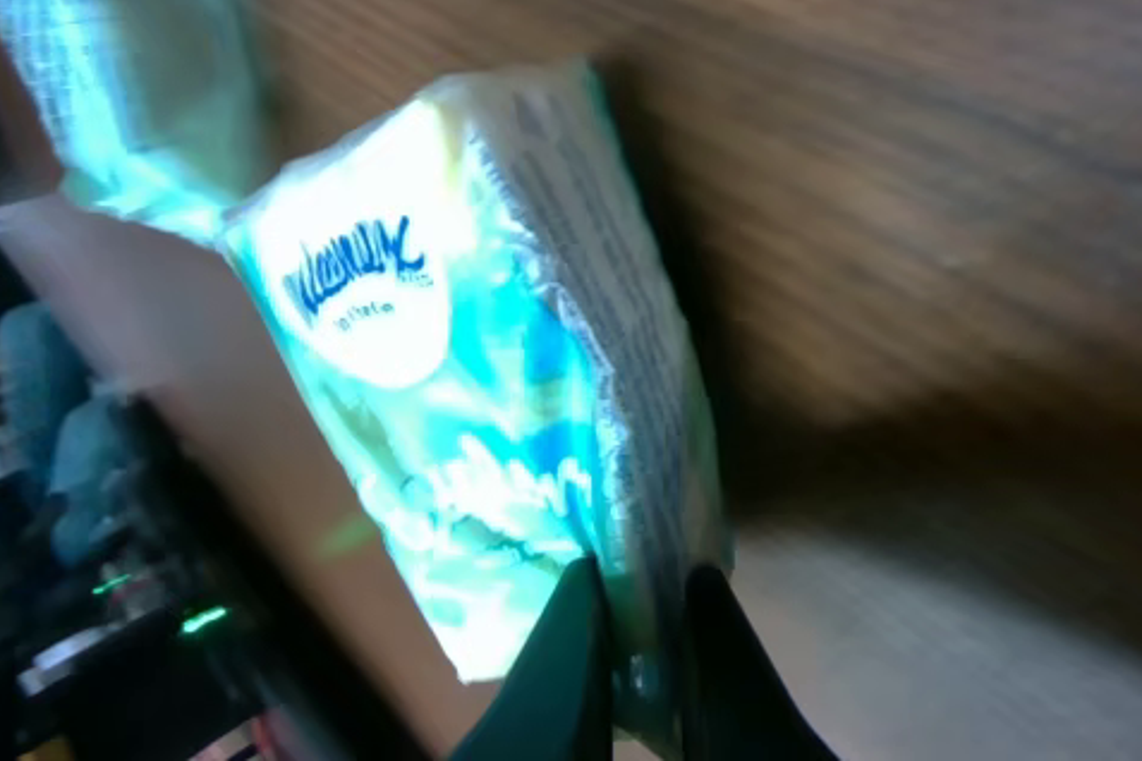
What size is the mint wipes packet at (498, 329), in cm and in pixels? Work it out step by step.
Actual span ≈ 6.0 cm
Opposite edges: (385, 118), (670, 649)
Span in pixels = √((670 - 385)² + (649 - 118)²) = 603 px
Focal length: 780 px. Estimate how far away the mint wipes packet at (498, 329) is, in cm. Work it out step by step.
Depth = focal length × actual span / span in pixels = 780 × 6.0 / 603 = 7.8 cm
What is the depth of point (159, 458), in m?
0.381
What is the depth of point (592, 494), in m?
0.078
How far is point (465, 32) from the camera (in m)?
0.107
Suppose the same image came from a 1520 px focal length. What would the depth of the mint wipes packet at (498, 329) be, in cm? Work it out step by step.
Depth = focal length × actual span / span in pixels = 1520 × 6.0 / 603 = 15.1 cm
